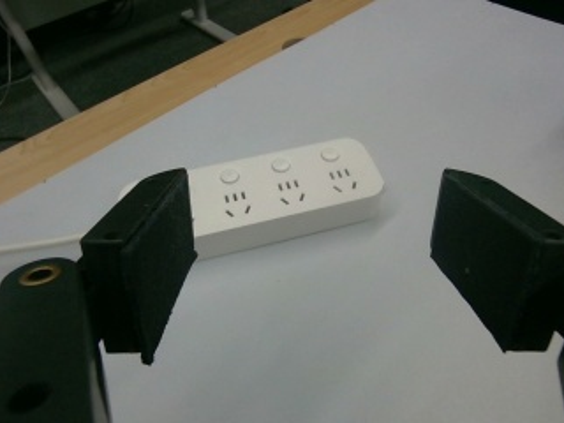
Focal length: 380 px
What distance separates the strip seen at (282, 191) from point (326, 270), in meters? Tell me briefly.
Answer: My estimate is 0.070 m.
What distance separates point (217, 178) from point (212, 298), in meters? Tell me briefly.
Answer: My estimate is 0.094 m.
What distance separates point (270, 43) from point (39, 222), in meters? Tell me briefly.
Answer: My estimate is 0.365 m.
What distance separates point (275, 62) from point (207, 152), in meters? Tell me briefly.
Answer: My estimate is 0.163 m.
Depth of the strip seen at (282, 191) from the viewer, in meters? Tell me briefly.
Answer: It's 0.298 m away.
